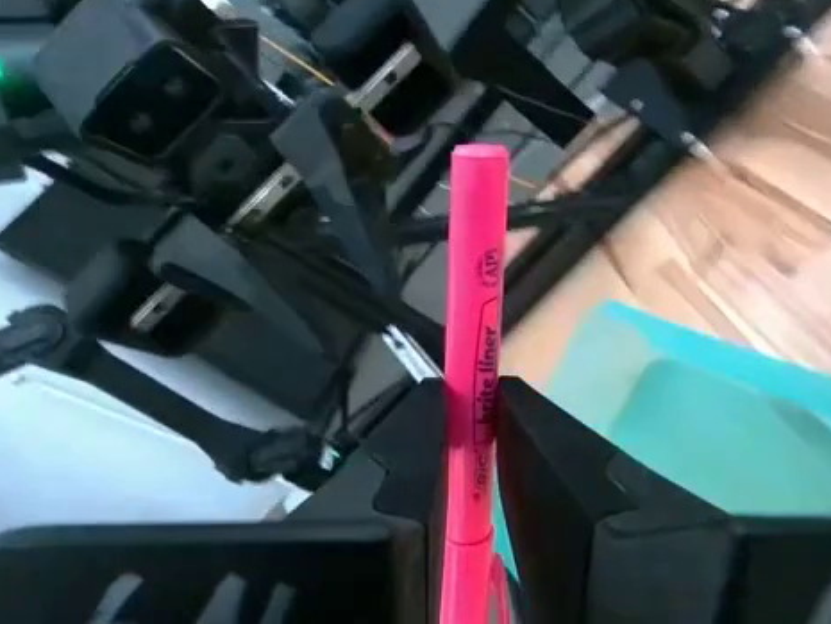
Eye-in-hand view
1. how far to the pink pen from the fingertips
Measured from the fingertips, the pink pen is 4.4 centimeters away.
